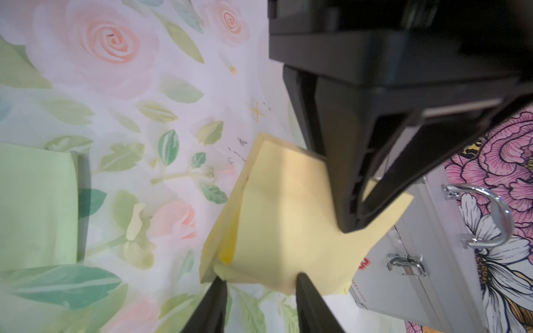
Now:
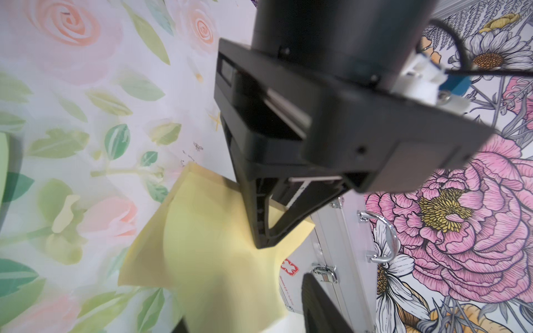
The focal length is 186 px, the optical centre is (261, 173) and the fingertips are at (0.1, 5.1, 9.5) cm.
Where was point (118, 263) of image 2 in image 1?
[186, 266]
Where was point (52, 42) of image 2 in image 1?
[102, 64]
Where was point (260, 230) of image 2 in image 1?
[351, 208]
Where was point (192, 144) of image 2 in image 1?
[236, 140]
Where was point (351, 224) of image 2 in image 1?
[439, 202]
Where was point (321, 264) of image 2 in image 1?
[401, 255]
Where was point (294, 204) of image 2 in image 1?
[392, 169]
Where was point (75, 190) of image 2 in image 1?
[140, 199]
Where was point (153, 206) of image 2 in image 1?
[208, 207]
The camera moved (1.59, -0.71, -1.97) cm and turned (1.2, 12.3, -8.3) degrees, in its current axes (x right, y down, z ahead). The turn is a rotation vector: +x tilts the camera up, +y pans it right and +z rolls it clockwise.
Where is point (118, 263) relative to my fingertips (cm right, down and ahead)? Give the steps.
Match in image 1: (186, 266)
Lens distortion: small
Corrected for the turn = (186, 266) rotated by (-1.2, -12.3, 8.3) degrees = (118, 267)
Disparity in y = 267 − 263 = 4 px, too small to triangulate
Depth by eye ≈ 17.6 cm
Right of the camera ≈ -13.5 cm
Down from the camera ≈ 7.9 cm
Offset = (right, down, depth) − fingertips = (-13.5, 7.9, 17.6) − (0.1, 5.1, 9.5) = (-13.6, 2.8, 8.1) cm
Is that point where the fingertips would close? no
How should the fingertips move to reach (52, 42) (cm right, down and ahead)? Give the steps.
Match in image 1: (102, 64)
Lens distortion: small, but non-square pixels can throw off triangulation
Depth by eye ≈ 15.7 cm
Right of the camera ≈ -17.6 cm
Down from the camera ≈ -10.3 cm
Offset = (right, down, depth) − fingertips = (-17.6, -10.3, 15.7) − (0.1, 5.1, 9.5) = (-17.7, -15.4, 6.2) cm
Is that point where the fingertips would close? no
